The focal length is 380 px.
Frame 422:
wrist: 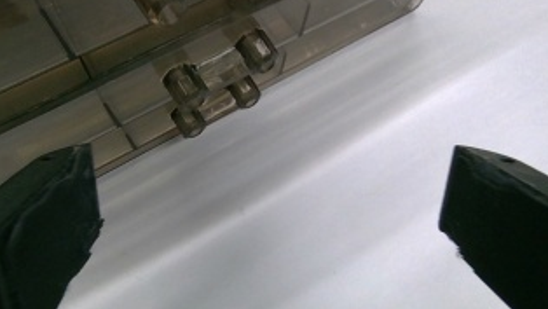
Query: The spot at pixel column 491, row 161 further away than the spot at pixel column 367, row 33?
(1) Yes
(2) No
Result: (2)
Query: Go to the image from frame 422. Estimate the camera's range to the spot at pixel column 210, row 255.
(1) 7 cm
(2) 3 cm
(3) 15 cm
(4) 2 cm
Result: (3)
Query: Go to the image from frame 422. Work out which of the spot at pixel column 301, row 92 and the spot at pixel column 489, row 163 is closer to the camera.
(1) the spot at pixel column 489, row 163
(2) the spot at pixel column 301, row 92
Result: (1)
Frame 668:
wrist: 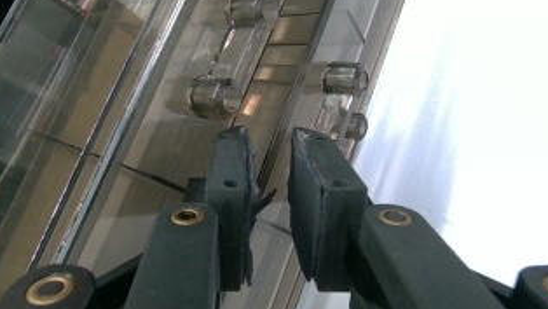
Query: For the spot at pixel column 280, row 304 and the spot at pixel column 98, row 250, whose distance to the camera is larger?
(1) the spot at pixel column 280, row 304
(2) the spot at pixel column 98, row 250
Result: (1)
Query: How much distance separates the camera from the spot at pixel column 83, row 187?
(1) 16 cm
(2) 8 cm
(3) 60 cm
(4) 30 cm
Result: (2)
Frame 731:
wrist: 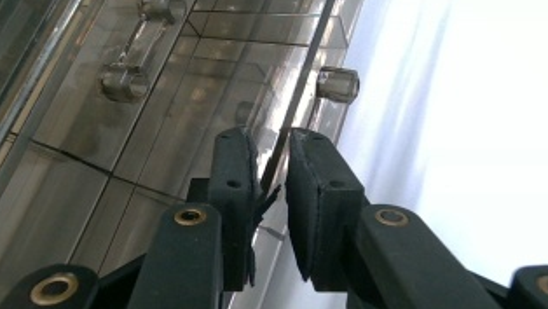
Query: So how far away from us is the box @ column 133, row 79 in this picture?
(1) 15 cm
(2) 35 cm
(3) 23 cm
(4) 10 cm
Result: (4)
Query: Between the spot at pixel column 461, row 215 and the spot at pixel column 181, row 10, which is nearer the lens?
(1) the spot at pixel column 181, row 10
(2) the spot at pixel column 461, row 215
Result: (1)
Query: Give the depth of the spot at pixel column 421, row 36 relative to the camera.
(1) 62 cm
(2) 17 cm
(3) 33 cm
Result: (2)
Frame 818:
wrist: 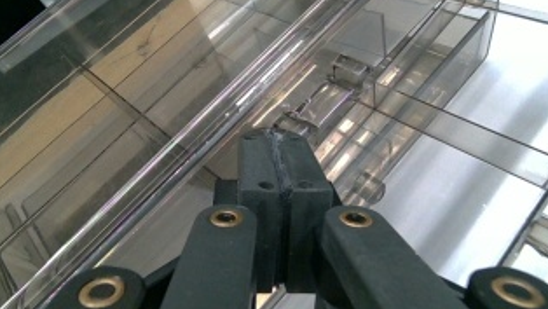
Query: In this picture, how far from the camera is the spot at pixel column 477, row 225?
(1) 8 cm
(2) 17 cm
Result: (2)
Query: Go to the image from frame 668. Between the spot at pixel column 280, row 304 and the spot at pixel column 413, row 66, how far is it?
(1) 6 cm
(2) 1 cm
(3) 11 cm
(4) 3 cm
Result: (3)
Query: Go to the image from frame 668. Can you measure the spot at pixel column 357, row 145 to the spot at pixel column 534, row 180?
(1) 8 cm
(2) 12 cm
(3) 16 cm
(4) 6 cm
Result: (4)
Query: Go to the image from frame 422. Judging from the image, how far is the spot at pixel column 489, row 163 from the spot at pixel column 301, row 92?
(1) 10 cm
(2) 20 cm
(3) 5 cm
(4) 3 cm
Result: (1)
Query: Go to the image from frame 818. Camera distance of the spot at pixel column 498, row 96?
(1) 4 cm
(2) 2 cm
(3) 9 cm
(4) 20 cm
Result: (4)
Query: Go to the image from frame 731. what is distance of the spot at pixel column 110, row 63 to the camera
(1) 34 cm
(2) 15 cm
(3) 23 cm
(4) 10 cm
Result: (4)
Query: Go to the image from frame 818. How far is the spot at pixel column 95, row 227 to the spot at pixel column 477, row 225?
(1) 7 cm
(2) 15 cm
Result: (2)
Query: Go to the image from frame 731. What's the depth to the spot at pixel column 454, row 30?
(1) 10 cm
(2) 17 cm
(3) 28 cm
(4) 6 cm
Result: (2)
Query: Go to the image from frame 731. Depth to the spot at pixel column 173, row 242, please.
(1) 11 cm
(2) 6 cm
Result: (2)
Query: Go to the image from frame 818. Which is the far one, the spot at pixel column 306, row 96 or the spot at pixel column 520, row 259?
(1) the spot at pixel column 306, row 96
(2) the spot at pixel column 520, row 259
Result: (2)
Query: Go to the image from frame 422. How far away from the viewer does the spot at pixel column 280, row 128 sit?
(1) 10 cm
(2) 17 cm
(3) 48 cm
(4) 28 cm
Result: (2)
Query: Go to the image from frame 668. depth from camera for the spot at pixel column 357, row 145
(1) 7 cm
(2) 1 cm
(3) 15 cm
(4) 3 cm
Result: (3)
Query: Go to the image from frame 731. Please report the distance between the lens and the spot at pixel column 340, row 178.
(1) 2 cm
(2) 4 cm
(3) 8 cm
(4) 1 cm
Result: (3)
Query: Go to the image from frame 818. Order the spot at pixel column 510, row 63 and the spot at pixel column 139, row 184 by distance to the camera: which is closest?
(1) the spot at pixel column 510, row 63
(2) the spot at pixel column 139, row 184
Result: (2)
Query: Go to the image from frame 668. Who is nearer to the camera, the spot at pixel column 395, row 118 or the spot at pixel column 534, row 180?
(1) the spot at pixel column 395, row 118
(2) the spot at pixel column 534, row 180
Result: (2)
